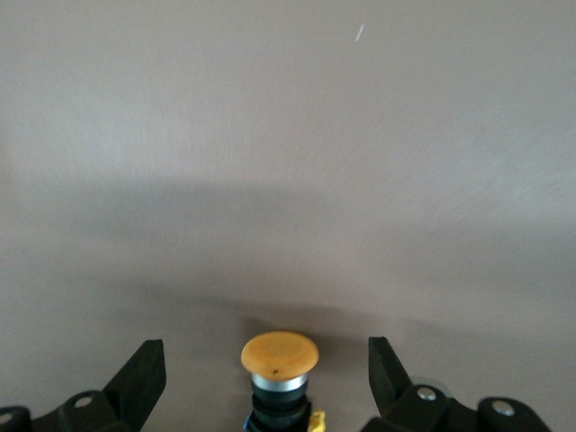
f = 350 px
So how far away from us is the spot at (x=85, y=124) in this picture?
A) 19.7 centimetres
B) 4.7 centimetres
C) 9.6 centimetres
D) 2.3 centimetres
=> A
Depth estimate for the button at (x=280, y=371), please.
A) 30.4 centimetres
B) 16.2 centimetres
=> B
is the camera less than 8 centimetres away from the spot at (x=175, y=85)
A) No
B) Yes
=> A
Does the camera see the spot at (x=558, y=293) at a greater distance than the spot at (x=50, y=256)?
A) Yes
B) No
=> B
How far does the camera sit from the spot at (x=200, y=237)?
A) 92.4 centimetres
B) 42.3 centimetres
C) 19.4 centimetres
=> C
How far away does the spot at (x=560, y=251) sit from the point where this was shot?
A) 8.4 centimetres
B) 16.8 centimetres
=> B
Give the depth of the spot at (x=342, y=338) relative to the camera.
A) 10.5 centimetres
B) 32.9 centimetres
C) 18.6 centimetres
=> C
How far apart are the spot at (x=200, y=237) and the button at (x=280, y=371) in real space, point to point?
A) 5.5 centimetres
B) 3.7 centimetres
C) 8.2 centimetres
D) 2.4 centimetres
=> C
